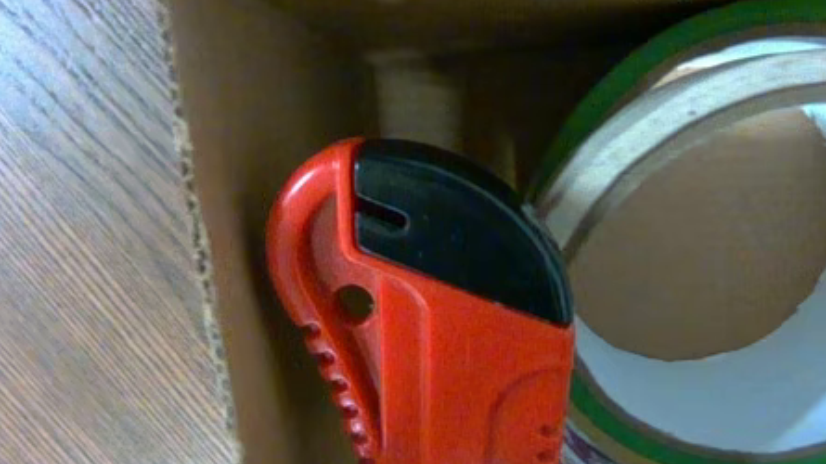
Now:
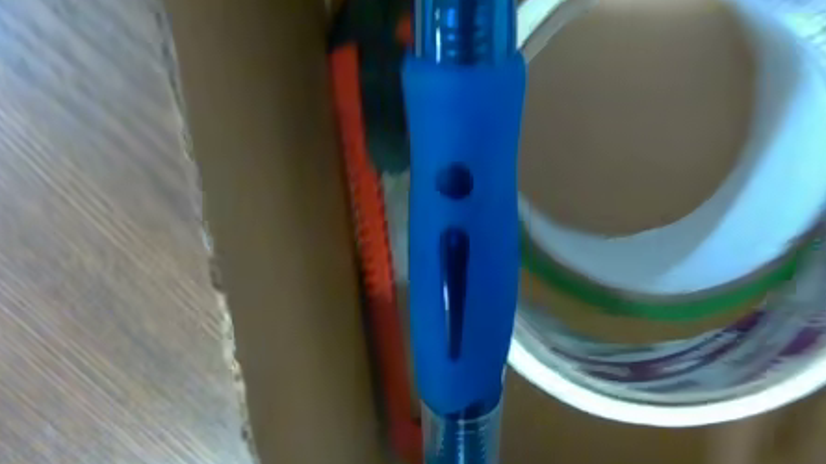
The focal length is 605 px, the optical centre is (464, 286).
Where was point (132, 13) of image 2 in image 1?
[151, 87]
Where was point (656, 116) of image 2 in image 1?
[695, 242]
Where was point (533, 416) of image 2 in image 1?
out of view
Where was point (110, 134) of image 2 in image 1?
[114, 205]
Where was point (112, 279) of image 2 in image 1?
[98, 351]
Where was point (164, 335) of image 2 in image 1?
[145, 414]
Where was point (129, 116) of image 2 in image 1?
[135, 188]
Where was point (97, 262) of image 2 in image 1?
[85, 332]
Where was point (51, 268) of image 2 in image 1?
[37, 333]
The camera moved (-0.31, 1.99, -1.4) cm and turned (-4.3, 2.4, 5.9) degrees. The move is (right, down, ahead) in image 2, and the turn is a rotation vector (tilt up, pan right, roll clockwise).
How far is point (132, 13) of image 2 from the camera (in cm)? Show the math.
In image 1: (151, 87)
Lens distortion: small
Without the rotation = (151, 87) rotated by (4.3, -2.4, -5.9) degrees = (87, 67)
Disparity in y = 67 - 13 = 54 px
Pixels from centre = 67 - 286 = -219 px
Depth = (focal length * move down - pixels from centre * move ahead) / disparity = (605 * 1.99 - (-219) * (-1.4)) / 54 = (1203.95 - 306.6) / 54 = 897.35 / 54 = 16.6 cm
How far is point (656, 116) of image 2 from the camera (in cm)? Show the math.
In image 1: (695, 242)
Lens distortion: small
Without the rotation = (695, 242) rotated by (4.3, -2.4, -5.9) degrees = (661, 175)
Disparity in y = 175 - 116 = 59 px
Pixels from centre = 175 - 286 = -111 px
Depth = (focal length * move down - pixels from centre * move ahead) / disparity = (605 * 1.99 - (-111) * (-1.4)) / 59 = (1203.95 - 155.4) / 59 = 1048.55 / 59 = 17.8 cm
